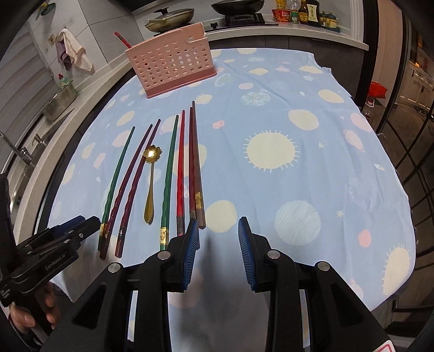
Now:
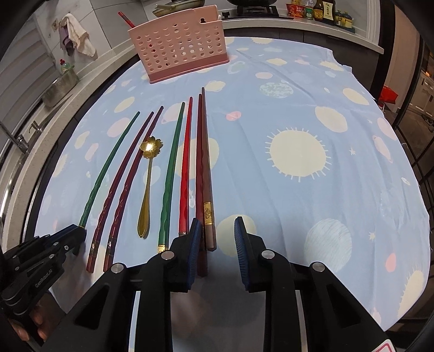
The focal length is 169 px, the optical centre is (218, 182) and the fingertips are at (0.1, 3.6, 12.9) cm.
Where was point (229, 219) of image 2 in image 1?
[215, 204]
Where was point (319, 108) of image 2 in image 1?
[292, 111]
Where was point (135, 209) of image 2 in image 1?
[141, 203]
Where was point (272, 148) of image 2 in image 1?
[249, 148]
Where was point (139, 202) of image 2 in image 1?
[144, 197]
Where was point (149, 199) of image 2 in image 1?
[152, 194]
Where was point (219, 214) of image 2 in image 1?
[207, 201]
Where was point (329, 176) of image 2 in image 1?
[297, 166]
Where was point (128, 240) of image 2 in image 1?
[136, 227]
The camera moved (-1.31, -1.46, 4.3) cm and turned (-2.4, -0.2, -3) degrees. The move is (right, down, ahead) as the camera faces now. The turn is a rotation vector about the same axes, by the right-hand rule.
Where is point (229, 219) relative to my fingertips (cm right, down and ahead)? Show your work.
Match in image 1: (215, 204)
Lens distortion: small
With the camera's turn undone = (215, 204) rotated by (2.4, 0.2, 3) degrees = (215, 197)
Parallax in y = 197 - 219 = -22 px
Pixels from centre = 197 - 182 = 15 px
Depth = (focal length × move down - pixels from centre × move ahead) / parallax = (169 × (-1.46) - 15 × 4.3) / (-22) = (-246.74 - 64.5) / (-22) = -311.24 / (-22) = 14.1 cm
Right of the camera = (x - centre x) × depth / focal length = (229 - 218) × 14.1 / 169 = 0.9 cm
Down from the camera = (y - centre y) × depth / focal length = (219 - 182) × 14.1 / 169 = 3.1 cm
Offset = (right, down, depth) - fingertips = (0.9, 3.1, 14.1) - (0.1, 3.6, 12.9) = (0.8, -0.5, 1.2) cm
Would closing now pinch that exact spot? maybe
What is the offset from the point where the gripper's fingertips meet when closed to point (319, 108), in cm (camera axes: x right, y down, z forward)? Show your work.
Match in image 1: (292, 111)
Lens distortion: too large to triangulate
Estimated depth ≈ 18.3 cm
Right of the camera ≈ 13.8 cm
Down from the camera ≈ -10.0 cm
Offset = (right, down, depth) - fingertips = (13.8, -10.0, 18.3) - (0.1, 3.6, 12.9) = (13.7, -13.6, 5.4) cm
Would closing now pinch that exact spot? no
